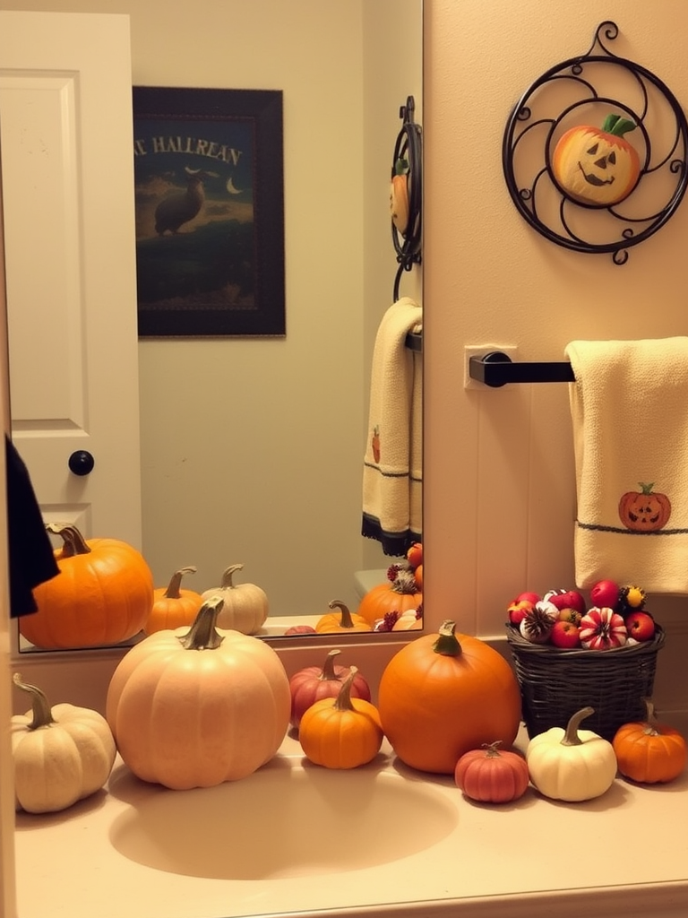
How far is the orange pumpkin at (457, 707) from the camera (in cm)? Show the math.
Endpoints: (449, 620), (449, 775)
Actual size ≈ 18.7 cm
Size in the image = 775 - 620 = 155 px
Focal length ≈ 1210 px
Distance = focal length × actual size / size in the image = 1210 × 18.7 / 155 = 146.0 cm
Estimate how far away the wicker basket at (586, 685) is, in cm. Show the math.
Endpoints: (507, 641), (665, 641)
Actual size ≈ 19.9 cm
Size in the image = 665 - 507 = 158 px
Distance = focal length × actual size / size in the image = 1210 × 19.9 / 158 = 152.4 cm
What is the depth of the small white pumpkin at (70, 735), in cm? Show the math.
Endpoints: (34, 685), (34, 814)
Actual size ≈ 14.5 cm
Size in the image = 814 - 685 = 129 px
Distance = focal length × actual size / size in the image = 1210 × 14.5 / 129 = 136.0 cm
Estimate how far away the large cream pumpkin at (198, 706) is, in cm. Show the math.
Endpoints: (120, 755), (278, 657)
Actual size ≈ 21.5 cm
Size in the image = √((278 - 120)² + (755 - 657)²) = 186 px
Distance = focal length × actual size / size in the image = 1210 × 21.5 / 186 = 139.9 cm
